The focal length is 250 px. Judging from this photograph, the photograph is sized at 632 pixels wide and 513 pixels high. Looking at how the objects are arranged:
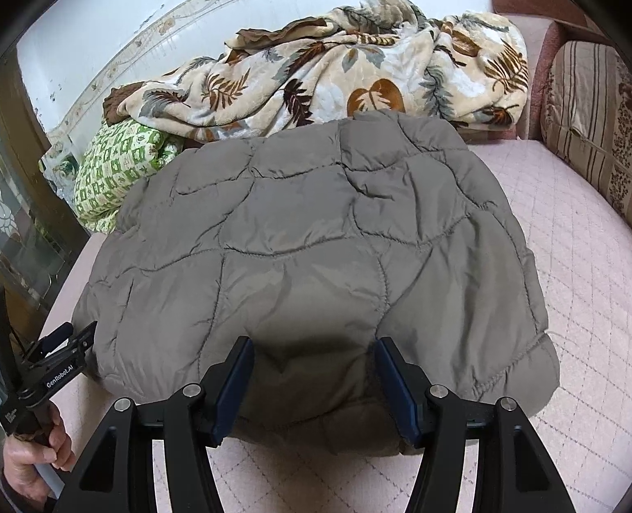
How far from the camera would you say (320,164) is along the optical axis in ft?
0.72

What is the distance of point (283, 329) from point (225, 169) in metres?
0.19

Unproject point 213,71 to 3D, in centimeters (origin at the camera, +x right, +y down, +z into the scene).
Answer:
(-23.9, -44.7, 44.2)

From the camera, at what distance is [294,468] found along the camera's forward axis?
136 mm

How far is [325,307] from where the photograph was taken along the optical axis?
0.421ft

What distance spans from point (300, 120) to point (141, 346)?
0.46m

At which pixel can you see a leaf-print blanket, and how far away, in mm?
(327, 79), 397 mm

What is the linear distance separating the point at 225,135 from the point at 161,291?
0.40m

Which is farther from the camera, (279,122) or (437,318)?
(279,122)

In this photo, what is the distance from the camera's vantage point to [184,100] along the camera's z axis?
0.43 meters

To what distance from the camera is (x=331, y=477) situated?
0.13 metres

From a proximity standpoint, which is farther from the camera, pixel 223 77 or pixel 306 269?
pixel 223 77

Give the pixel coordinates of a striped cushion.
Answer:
(593, 128)

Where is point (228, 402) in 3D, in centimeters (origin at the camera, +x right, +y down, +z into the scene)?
(-3.0, 4.9, 7.2)

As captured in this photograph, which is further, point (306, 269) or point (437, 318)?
point (306, 269)

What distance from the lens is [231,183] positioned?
21.8 cm

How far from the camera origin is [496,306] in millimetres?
105

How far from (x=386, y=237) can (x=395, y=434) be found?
0.378ft

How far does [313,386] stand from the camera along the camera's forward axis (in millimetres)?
110
